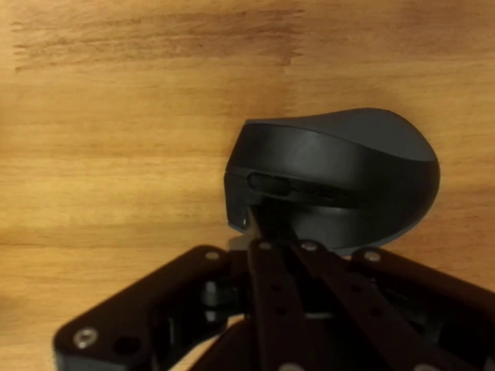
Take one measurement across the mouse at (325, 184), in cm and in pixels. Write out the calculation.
Physical span: about 9.7 cm
Edges: (225, 194), (439, 173)
Span in the image = sqrt((439 - 225)^2 + (194 - 173)^2) = 215 px
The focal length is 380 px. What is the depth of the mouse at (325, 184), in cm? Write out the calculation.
Distance from the camera = focal length * physical span / span in the image = 380 * 9.7 / 215 = 17.1 cm
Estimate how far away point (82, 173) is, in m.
0.194
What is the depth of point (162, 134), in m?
0.189
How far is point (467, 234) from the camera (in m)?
0.203
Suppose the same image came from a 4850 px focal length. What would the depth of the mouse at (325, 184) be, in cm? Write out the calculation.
Distance from the camera = focal length * physical span / span in the image = 4850 * 9.7 / 215 = 218.8 cm
